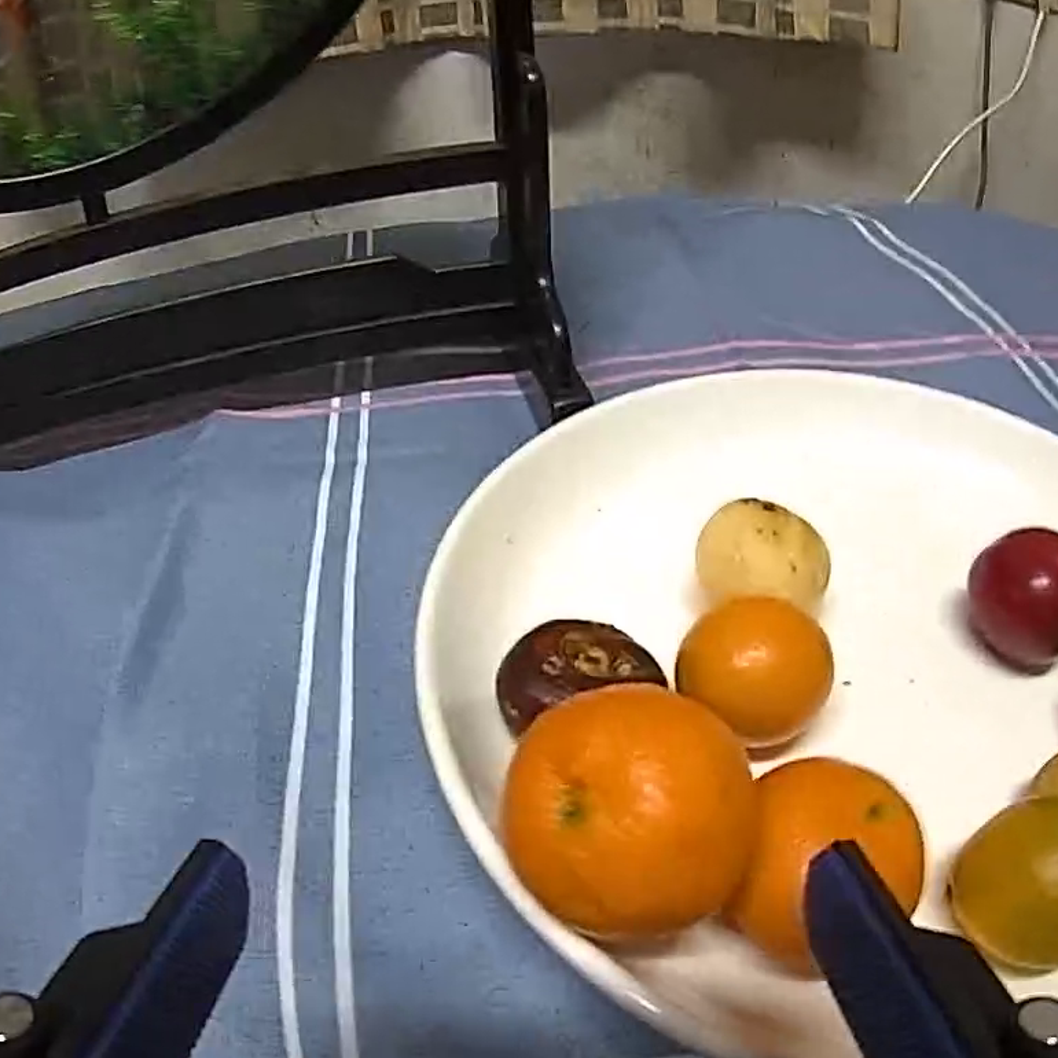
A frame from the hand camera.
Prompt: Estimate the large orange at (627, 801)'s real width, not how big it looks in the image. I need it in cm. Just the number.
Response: 4.3

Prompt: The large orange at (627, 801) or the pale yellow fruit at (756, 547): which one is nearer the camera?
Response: large orange

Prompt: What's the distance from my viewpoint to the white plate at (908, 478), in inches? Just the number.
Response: 10.7

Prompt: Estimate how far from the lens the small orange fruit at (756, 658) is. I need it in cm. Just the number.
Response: 18.7

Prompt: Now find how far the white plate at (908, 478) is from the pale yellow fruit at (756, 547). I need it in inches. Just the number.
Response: 3.9

